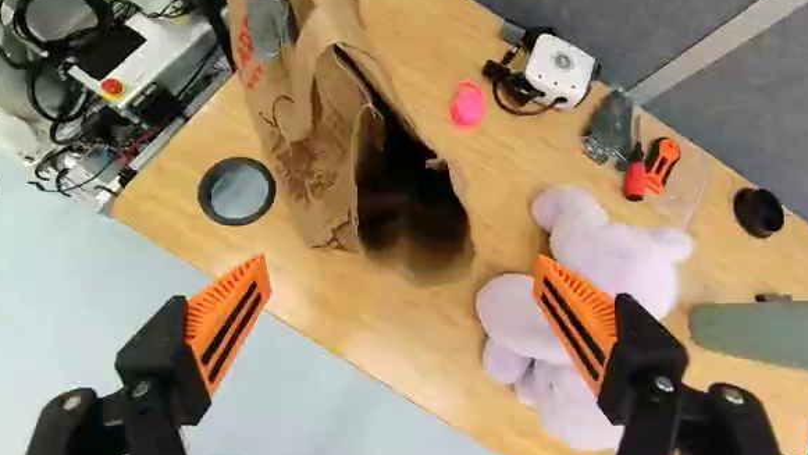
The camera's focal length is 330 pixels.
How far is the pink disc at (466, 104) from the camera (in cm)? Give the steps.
Real size ≈ 5.5 cm
Edges: (451, 104), (486, 104)
Apparent size = 486 − 451 = 35 px
Depth = focal length × real size ÷ apparent size = 330 × 5.5 ÷ 35 = 51.9 cm
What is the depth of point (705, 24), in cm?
47.1
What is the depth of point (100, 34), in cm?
64.7
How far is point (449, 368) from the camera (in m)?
0.423
